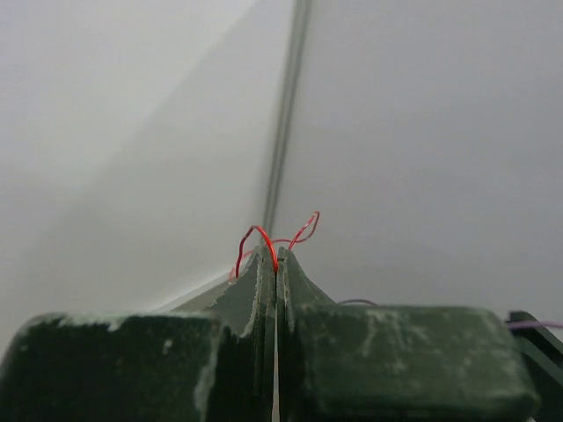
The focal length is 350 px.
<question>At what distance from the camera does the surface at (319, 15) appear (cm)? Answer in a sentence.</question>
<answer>The z-distance from the camera to the surface at (319, 15) is 84.8 cm.</answer>
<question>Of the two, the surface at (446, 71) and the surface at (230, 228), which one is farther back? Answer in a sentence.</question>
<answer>Of the two, the surface at (446, 71) and the surface at (230, 228), the farther is the surface at (230, 228).</answer>
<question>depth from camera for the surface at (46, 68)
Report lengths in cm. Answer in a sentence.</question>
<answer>The distance from the camera to the surface at (46, 68) is 53.1 cm.</answer>
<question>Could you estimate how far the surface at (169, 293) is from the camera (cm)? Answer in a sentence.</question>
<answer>Looking through the camera, the surface at (169, 293) is about 95.1 cm away.</answer>
